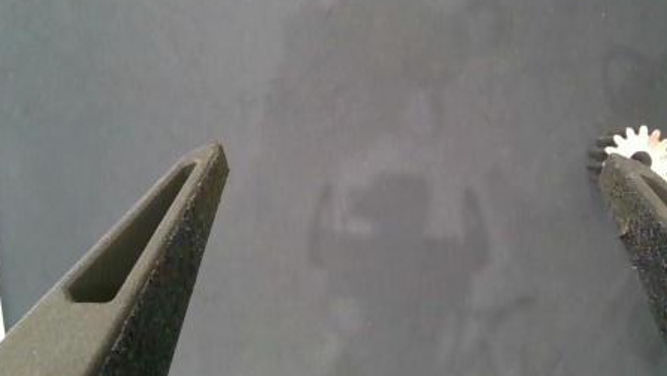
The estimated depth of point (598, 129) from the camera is 35.3 cm.
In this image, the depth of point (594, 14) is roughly 34.9 cm.
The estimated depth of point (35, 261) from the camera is 40.4 cm.
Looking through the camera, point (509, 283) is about 36.5 cm away.
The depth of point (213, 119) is 38.4 cm.
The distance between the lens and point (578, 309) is 35.9 cm.
